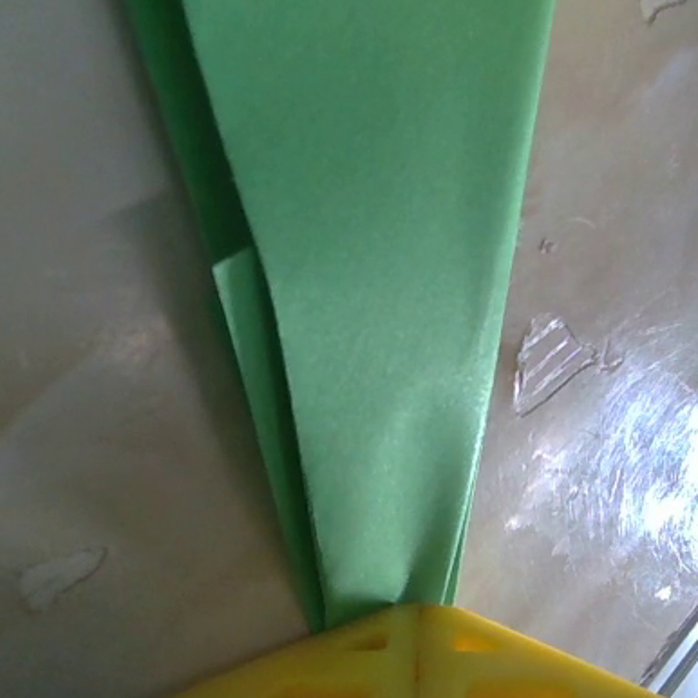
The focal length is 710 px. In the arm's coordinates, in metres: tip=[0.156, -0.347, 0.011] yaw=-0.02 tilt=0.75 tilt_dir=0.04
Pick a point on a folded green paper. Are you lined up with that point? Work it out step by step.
Folded green paper: pixel (367, 214)
Where the gripper would land if lowered straight down: (407, 635)
Gap right in the picture ≈ -0.007 m
Gap up in the picture ≈ 0.058 m
Picture right, in the arm's axes = (cos(yaw), sin(yaw)) = (cos(-0.02), sin(-0.02)) = (1.000, -0.020)
Picture up, in the arm's axes = (-sin(yaw), cos(yaw)) = (0.020, 1.000)
Move = gap right × picture right + gap up × picture up = -0.007 × (1.000, -0.020) + 0.058 × (0.020, 1.000) = (-0.006, 0.058) m
Goal = tip + move = (0.156, -0.347) + (-0.006, 0.058) = (0.150, -0.289) m
Distance to move = √((-0.006)² + 0.058²) = 0.058 m
Lined up (within 0.02 m)? 0.058 ≥ 0.02, so no
